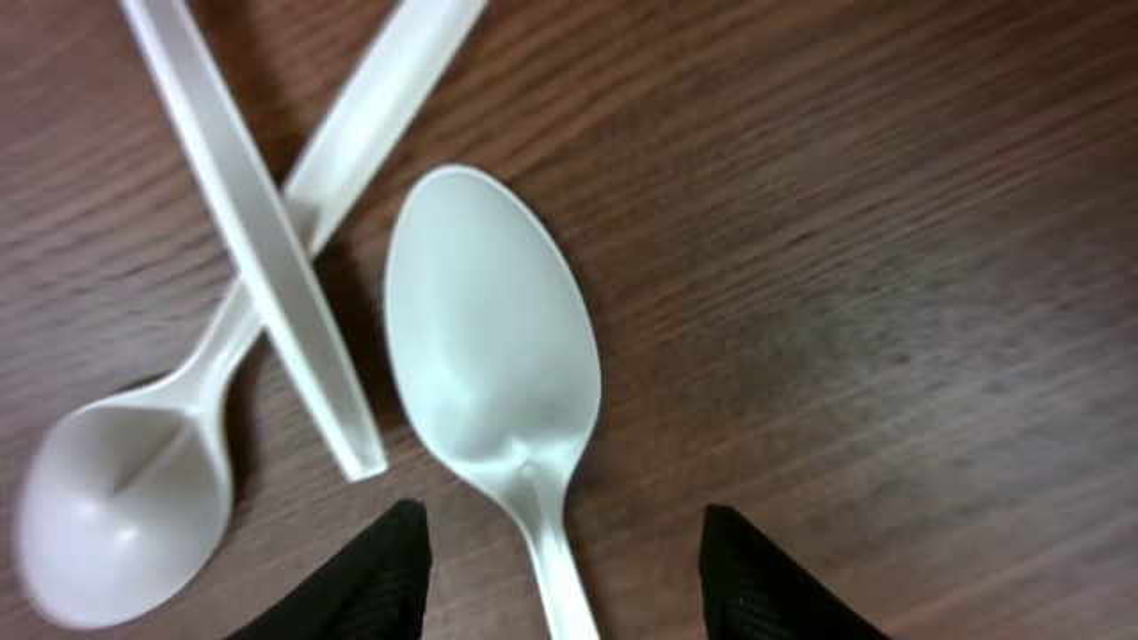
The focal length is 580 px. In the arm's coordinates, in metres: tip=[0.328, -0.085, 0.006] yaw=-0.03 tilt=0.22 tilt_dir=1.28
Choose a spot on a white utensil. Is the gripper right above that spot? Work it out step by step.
White utensil: pixel (128, 486)
Going straight down, the gripper lands at: (558, 475)
Offset right in the image ≈ -0.083 m
Offset up in the image ≈ -0.001 m
Image right, in the arm's axes = (cos(yaw), sin(yaw)) = (cos(-0.03), sin(-0.03)) = (1.000, -0.030)
Image up, in the arm's axes = (-sin(yaw), cos(yaw)) = (0.030, 1.000)
Move = offset right × image right + offset up × image up = -0.083 × (1.000, -0.030) + (-0.001) × (0.030, 1.000) = (-0.083, 0.001) m
Target = tip + move = (0.328, -0.085) + (-0.083, 0.001) = (0.245, -0.084) m
Length of the move = √((-0.083)² + 0.001²) = 0.083 m
Lined up (within 0.02 m)? 0.083 ≥ 0.02, so no
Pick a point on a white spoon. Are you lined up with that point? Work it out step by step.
White spoon: pixel (491, 345)
Going straight down, the gripper lands at: (558, 475)
Offset right in the image ≈ -0.013 m
Offset up in the image ≈ 0.027 m
Image right, in the arm's axes = (cos(yaw), sin(yaw)) = (cos(-0.03), sin(-0.03)) = (1.000, -0.030)
Image up, in the arm's axes = (-sin(yaw), cos(yaw)) = (0.030, 1.000)
Move = offset right × image right + offset up × image up = -0.013 × (1.000, -0.030) + 0.027 × (0.030, 1.000) = (-0.012, 0.027) m
Target = tip + move = (0.328, -0.085) + (-0.012, 0.027) = (0.316, -0.058) m
Length of the move = √((-0.012)² + 0.027²) = 0.030 m
Lined up (within 0.02 m)? 0.030 ≥ 0.02, so no
